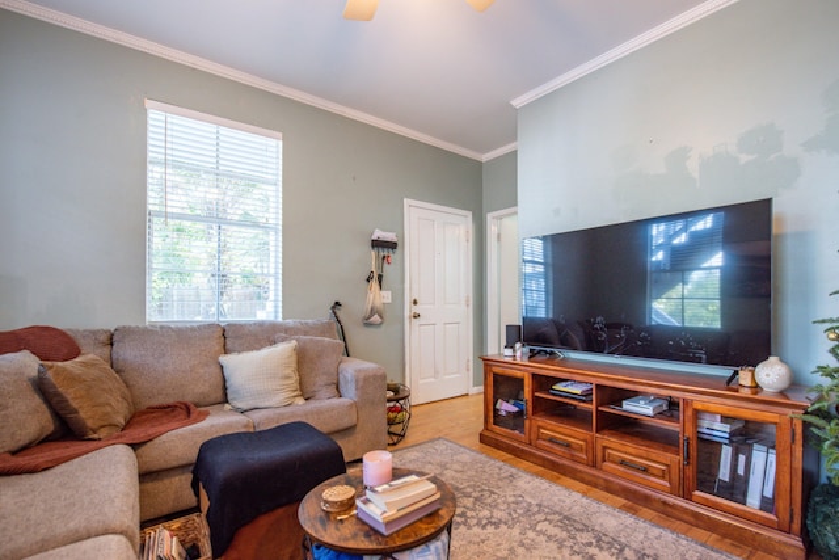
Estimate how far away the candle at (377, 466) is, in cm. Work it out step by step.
Opposite edges: (377, 449), (377, 486)
Physical size ≈ 12.8 cm
Size in pixels = 486 - 449 = 37 px
Focal length ≈ 390 px
Depth = focal length × physical size / size in pixels = 390 × 12.8 / 37 = 134.9 cm
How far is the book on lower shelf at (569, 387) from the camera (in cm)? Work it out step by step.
Opposite edges: (552, 385), (592, 390)
Physical size ≈ 26.7 cm
Size in pixels = √((592 - 552)² + (390 - 385)²) = 40 px
Depth = focal length × physical size / size in pixels = 390 × 26.7 / 40 = 260.3 cm
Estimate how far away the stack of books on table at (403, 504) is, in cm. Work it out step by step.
Opposite edges: (361, 520), (435, 483)
Physical size ≈ 25.5 cm
Size in pixels = √((435 - 361)² + (520 - 483)²) = 83 px
Depth = focal length × physical size / size in pixels = 390 × 25.5 / 83 = 119.8 cm
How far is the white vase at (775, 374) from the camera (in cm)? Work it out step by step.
Opposite edges: (754, 374), (792, 374)
Physical size ≈ 17.7 cm
Size in pixels = 792 - 754 = 38 px
Depth = focal length × physical size / size in pixels = 390 × 17.7 / 38 = 181.7 cm
